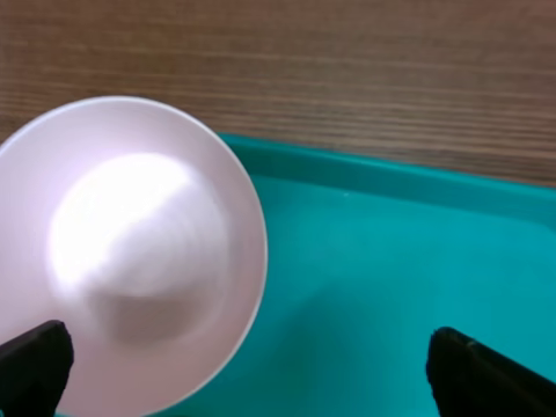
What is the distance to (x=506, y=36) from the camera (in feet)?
0.666

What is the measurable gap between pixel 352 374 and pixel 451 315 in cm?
5.5

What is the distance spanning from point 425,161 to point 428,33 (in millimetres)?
69

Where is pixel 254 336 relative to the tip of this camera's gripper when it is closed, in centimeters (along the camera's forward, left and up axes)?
(8.4, 0.4, -2.7)

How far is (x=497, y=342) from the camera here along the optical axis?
0.184 metres

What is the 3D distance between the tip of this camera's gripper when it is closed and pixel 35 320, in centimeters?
9.1

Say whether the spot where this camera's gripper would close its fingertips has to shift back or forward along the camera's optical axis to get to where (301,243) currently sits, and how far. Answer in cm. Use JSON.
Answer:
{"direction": "forward", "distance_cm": 9.0}

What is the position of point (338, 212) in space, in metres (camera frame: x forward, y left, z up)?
(0.187, -0.029, -0.002)

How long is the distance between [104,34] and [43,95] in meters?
0.047

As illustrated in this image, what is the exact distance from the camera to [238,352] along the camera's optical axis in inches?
7.02

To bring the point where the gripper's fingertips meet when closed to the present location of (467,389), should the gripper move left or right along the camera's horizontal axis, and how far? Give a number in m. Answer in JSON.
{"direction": "right", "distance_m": 0.048}

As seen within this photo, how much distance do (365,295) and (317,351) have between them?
0.035 meters

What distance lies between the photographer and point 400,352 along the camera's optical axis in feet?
0.595

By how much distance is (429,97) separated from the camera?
198 mm

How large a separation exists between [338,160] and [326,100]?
0.125ft

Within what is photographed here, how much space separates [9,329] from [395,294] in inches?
6.40

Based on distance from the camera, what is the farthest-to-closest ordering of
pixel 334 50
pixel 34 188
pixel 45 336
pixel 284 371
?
1. pixel 334 50
2. pixel 284 371
3. pixel 34 188
4. pixel 45 336

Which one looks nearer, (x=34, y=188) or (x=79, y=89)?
(x=34, y=188)

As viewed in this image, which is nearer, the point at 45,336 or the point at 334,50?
the point at 45,336

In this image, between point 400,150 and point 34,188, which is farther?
point 400,150

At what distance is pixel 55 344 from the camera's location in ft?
0.277

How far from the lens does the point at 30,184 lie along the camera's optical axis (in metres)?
0.134

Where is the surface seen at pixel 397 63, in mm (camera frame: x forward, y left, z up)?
(199, -62, 75)

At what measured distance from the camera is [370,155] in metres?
0.193

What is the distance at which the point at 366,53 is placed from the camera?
199mm

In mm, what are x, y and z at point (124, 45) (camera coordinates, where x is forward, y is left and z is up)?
(195, 82, 87)

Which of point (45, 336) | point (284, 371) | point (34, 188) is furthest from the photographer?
point (284, 371)
